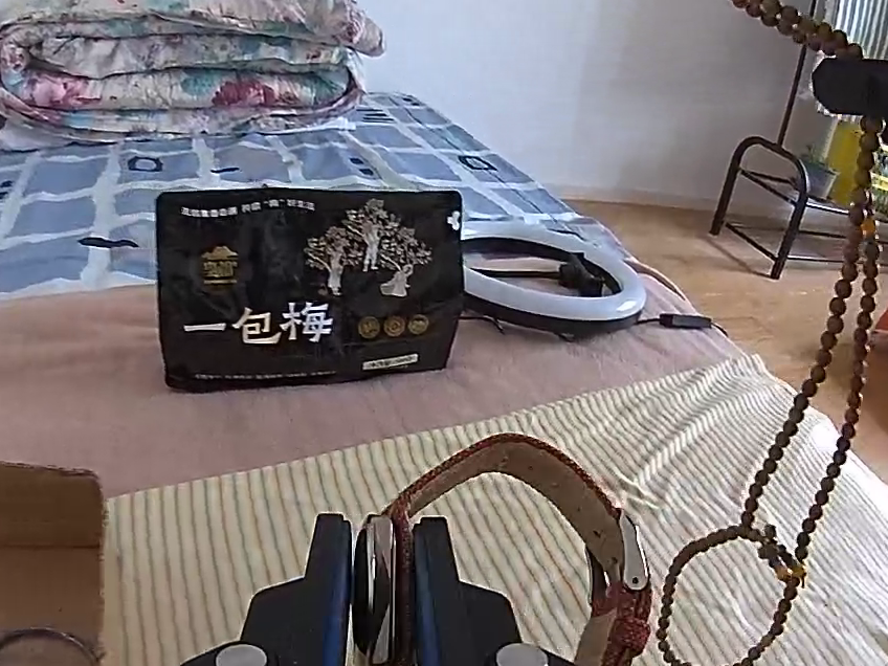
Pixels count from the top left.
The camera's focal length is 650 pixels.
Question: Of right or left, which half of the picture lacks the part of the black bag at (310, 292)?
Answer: right

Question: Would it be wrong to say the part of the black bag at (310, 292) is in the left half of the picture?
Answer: no

